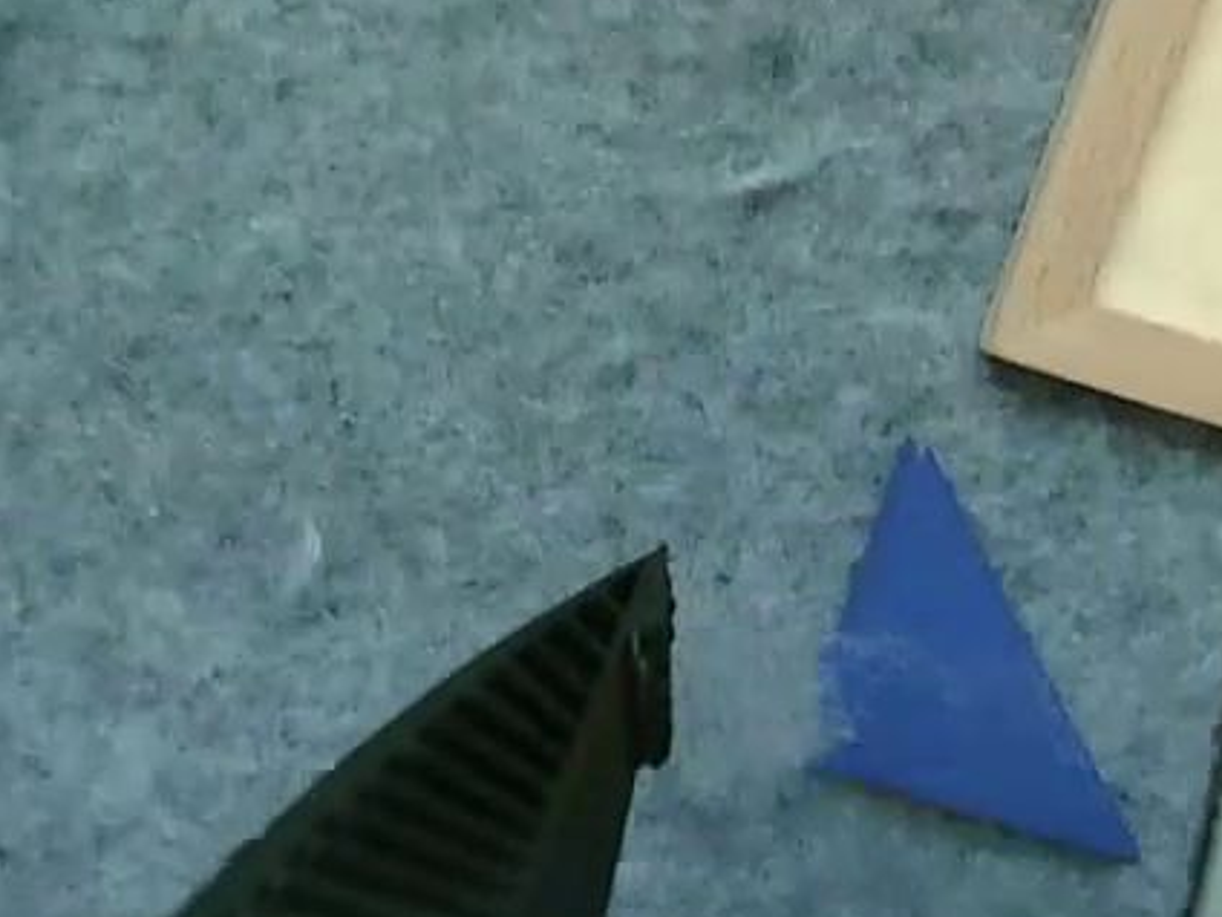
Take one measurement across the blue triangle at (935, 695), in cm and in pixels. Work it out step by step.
Real size ≈ 3.2 cm
Opposite edges: (821, 755), (1034, 645)
Size in the image = √((1034 - 821)² + (755 - 645)²) = 240 px
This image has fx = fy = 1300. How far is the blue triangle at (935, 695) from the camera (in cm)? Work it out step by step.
Distance = focal length · real size / size in the image = 1300 · 3.2 / 240 = 17.3 cm
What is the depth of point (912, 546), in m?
0.168
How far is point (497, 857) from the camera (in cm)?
9.2
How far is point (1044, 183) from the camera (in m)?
0.158
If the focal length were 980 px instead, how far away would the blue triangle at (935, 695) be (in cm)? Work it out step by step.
Distance = focal length · real size / size in the image = 980 · 3.2 / 240 = 13.1 cm
